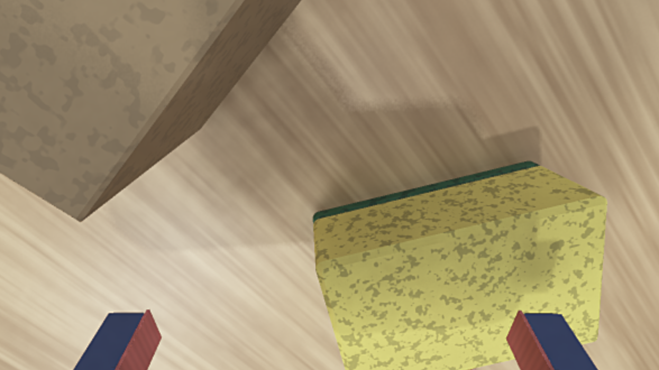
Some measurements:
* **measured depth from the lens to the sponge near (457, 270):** 0.116 metres
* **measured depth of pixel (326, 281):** 0.114 metres
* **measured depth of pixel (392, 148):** 0.141 metres
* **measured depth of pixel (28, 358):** 0.167 metres
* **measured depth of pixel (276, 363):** 0.179 metres
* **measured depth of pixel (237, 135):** 0.135 metres
